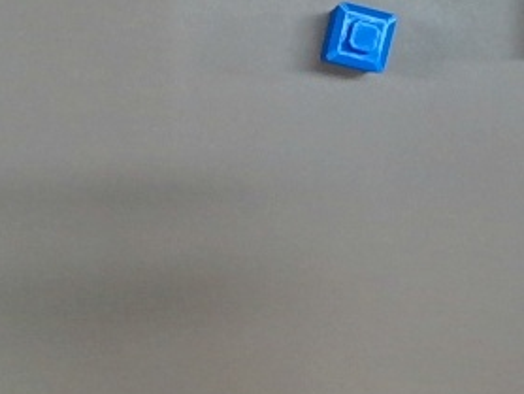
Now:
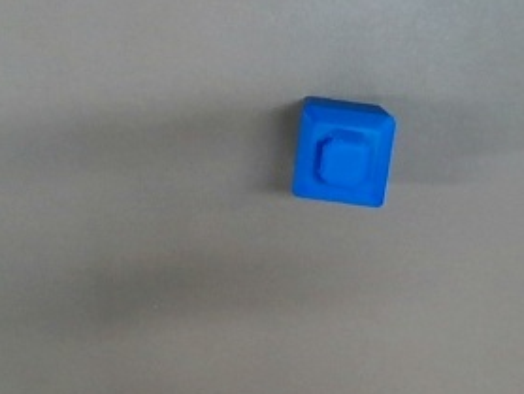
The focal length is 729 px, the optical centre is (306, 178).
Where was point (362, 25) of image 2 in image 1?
out of view
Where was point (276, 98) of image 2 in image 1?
[313, 9]
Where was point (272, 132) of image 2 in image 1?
[308, 31]
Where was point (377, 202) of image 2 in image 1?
[381, 68]
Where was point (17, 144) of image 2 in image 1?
[132, 22]
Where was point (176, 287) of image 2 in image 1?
[230, 133]
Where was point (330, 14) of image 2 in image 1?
out of view
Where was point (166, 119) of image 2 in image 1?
[237, 15]
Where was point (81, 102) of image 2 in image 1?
out of view
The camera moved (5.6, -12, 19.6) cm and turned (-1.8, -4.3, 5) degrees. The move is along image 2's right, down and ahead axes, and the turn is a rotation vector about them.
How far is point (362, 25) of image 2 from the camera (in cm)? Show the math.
Match in image 1: out of view, so can't triangulate
Depth ≈ 41.2 cm
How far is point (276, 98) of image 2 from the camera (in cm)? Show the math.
Match in image 1: (313, 9)
Lens distortion: small
Without the rotation = (313, 9) rotated by (1.8, 4.3, -5) degrees = (352, -18)
Disparity in y = -18 - 98 = -116 px
Pixels from centre = -18 - 178 = -196 px
Depth = (focal length × move down - pixels from centre × move ahead) / disparity = (729 × (-12) - (-196) × 19.6) / (-116) = (-8748 - (-3841.6)) / (-116) = -4906.4 / (-116) = 42.3 cm
